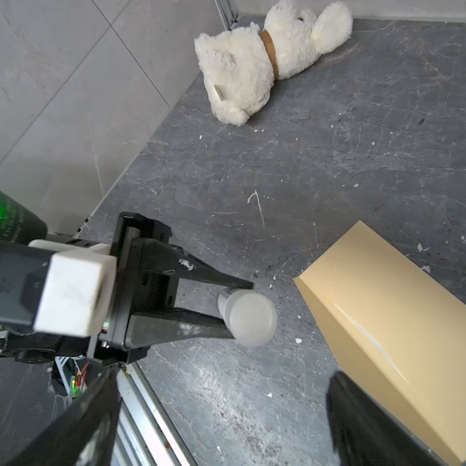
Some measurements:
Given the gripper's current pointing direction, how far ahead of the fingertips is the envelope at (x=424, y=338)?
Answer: Close to 0.14 metres.
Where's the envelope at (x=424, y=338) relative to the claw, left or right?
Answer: For the envelope at (x=424, y=338), it's right.
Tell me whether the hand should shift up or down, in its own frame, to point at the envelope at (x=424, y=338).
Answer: The gripper should go down.
